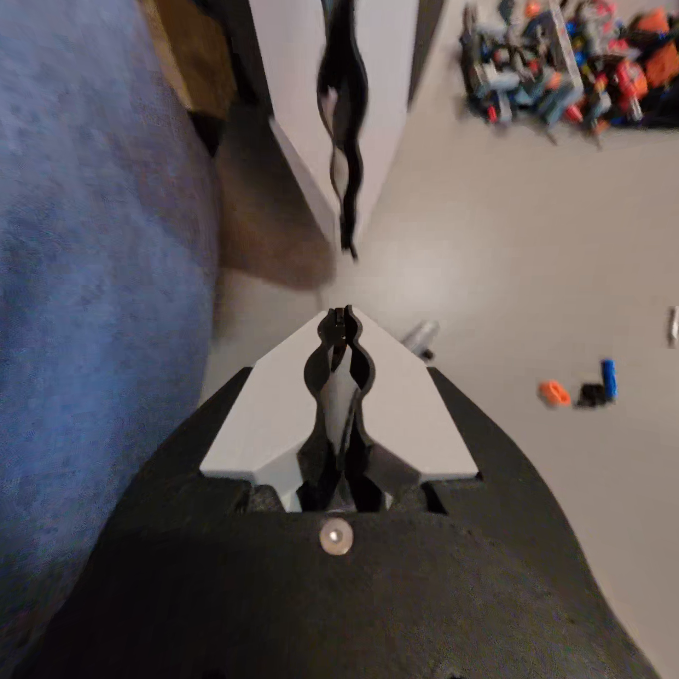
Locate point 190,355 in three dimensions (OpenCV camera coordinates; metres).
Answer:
(-0.063, 0.007, 0.121)

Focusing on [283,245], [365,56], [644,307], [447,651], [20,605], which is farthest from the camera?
[644,307]

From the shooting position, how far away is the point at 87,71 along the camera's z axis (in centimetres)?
7.6

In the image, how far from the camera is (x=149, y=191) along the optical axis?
0.094 meters

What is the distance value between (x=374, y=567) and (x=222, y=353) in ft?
0.462

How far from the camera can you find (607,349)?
19.2cm

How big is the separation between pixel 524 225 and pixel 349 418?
185mm

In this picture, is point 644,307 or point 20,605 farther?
point 644,307

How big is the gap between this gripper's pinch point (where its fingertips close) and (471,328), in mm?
91

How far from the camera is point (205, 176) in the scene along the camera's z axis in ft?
0.462

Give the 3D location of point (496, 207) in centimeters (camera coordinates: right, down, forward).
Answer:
(11.3, -9.5, 20.5)

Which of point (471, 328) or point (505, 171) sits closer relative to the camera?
point (471, 328)

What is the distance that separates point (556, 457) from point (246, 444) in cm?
19.2

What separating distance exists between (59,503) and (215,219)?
12.8 centimetres

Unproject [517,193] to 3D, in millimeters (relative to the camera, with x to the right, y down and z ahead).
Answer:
(131, -107, 210)

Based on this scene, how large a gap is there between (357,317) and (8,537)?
0.118m

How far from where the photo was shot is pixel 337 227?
143 mm

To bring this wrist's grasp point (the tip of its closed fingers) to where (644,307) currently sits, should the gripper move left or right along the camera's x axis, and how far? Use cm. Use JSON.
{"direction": "right", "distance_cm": 21.6}

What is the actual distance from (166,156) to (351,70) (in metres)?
0.083

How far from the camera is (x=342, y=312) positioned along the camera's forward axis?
138mm

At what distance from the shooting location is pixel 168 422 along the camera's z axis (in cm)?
11.1

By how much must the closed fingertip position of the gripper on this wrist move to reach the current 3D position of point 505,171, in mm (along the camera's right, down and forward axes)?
(123, -110, 60)

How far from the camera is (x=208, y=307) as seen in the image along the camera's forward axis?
0.434 feet

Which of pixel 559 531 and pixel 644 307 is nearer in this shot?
pixel 559 531

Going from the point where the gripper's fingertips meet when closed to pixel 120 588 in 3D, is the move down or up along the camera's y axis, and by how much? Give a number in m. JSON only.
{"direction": "down", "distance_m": 0.053}

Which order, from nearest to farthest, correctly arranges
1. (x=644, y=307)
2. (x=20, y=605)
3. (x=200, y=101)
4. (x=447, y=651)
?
1. (x=447, y=651)
2. (x=20, y=605)
3. (x=644, y=307)
4. (x=200, y=101)

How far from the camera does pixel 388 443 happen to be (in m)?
0.070
